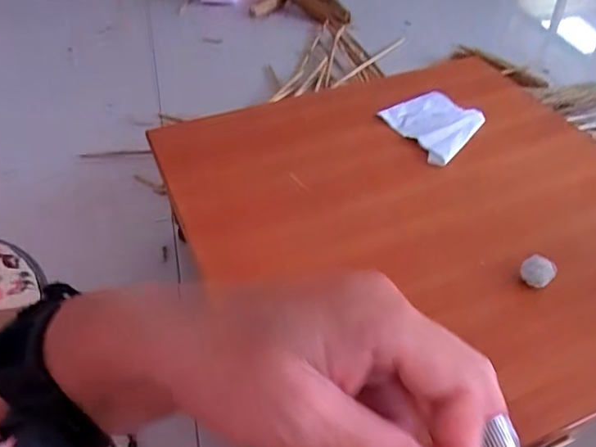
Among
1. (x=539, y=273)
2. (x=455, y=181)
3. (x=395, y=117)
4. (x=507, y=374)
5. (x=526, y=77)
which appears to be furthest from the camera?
(x=526, y=77)

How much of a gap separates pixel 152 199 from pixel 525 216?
78.4 cm

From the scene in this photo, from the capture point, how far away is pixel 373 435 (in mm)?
163

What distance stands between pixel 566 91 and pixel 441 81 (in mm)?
552

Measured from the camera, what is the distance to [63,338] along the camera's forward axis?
0.207 meters

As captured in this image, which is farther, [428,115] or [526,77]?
[526,77]

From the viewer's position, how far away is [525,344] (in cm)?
61.5

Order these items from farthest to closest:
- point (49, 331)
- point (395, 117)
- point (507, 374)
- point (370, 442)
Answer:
1. point (395, 117)
2. point (507, 374)
3. point (49, 331)
4. point (370, 442)

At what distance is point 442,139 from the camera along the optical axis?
0.876 metres

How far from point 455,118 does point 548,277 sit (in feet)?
1.181

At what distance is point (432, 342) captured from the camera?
16.9 cm

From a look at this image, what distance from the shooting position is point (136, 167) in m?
1.264

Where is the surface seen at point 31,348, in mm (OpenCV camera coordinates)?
(-108, 51, 218)

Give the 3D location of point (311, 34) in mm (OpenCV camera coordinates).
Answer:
(41, -582, 1661)

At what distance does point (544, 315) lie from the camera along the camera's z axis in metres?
0.639

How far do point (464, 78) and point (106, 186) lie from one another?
0.850 metres

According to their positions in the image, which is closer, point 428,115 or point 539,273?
point 539,273

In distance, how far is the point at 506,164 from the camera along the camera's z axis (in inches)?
32.35

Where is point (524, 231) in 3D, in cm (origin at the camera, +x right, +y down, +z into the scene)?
(30.2, 1.0, 72.2)

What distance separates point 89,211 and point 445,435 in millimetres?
1369

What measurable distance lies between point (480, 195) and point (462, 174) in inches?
2.19

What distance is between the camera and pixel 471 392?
0.545 ft

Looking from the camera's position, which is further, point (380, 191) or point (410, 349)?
point (380, 191)
